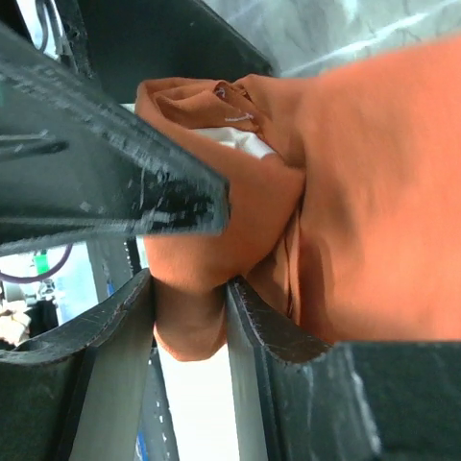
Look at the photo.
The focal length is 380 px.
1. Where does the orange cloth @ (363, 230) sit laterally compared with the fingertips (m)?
For the orange cloth @ (363, 230): 0.050 meters to the right.
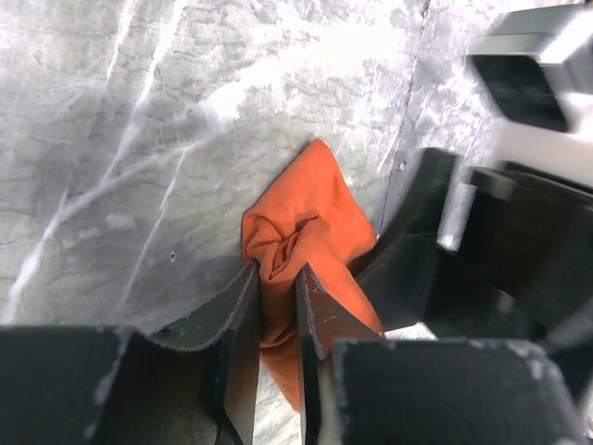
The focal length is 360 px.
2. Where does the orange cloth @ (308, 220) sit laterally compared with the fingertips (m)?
For the orange cloth @ (308, 220): 0.011 meters to the right.
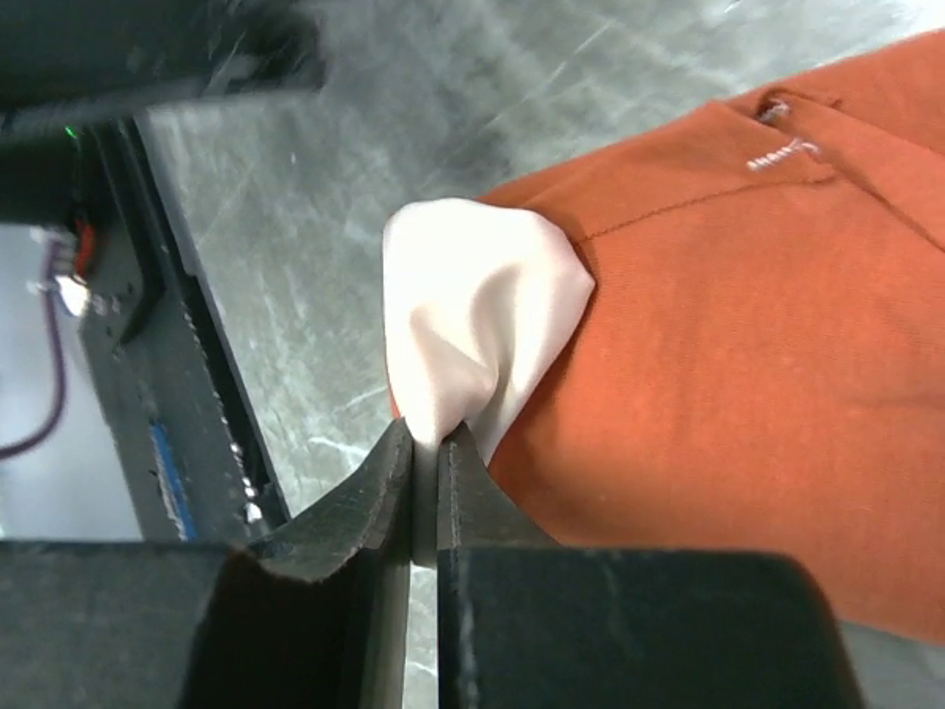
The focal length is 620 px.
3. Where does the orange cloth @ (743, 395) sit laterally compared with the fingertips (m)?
For the orange cloth @ (743, 395): 0.059 meters to the right.
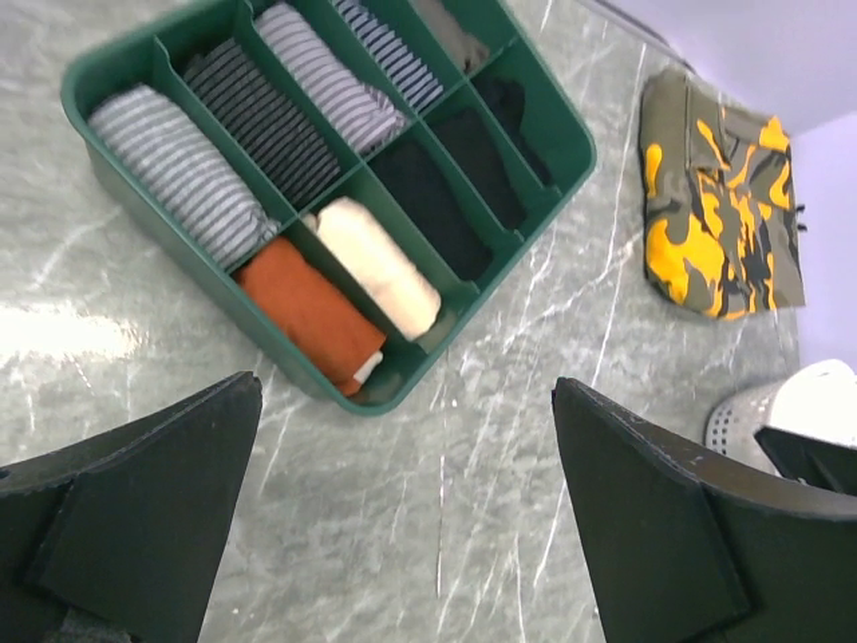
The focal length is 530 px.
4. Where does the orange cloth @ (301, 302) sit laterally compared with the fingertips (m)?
For the orange cloth @ (301, 302): 0.068 meters to the left.
